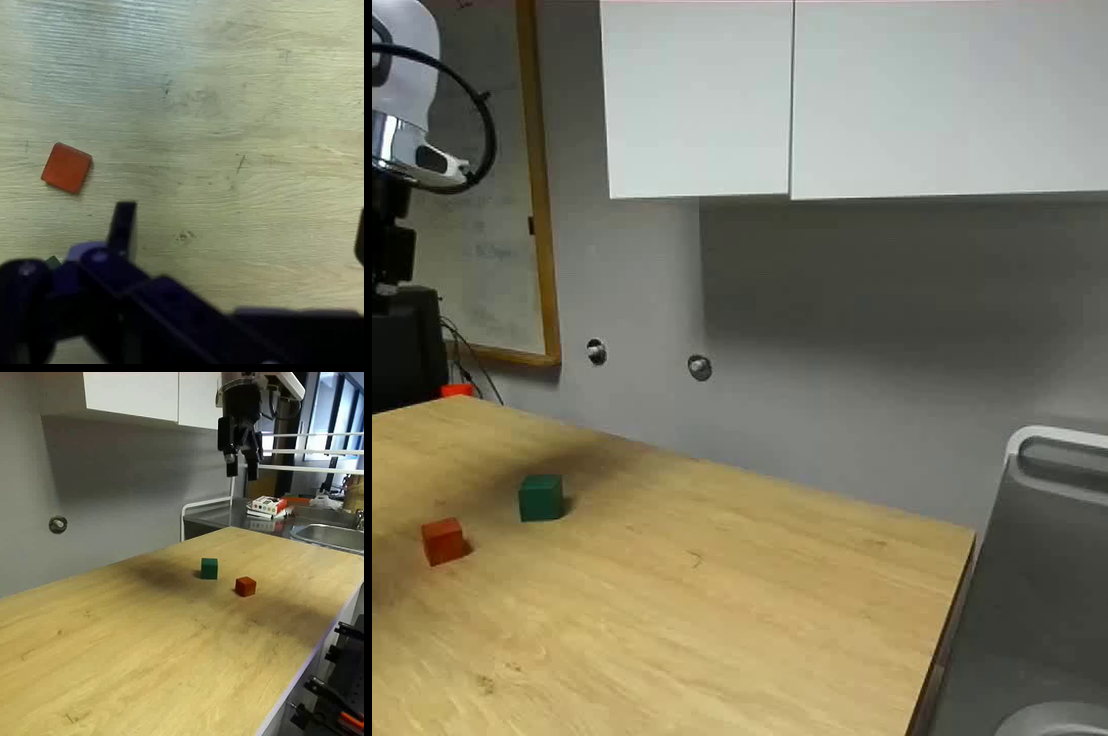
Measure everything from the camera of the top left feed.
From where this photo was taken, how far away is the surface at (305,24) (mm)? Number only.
477

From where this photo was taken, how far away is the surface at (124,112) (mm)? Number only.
449

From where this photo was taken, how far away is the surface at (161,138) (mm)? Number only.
461

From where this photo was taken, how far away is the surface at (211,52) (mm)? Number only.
460

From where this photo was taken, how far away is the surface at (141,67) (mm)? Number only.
447

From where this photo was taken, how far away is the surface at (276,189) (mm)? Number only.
496

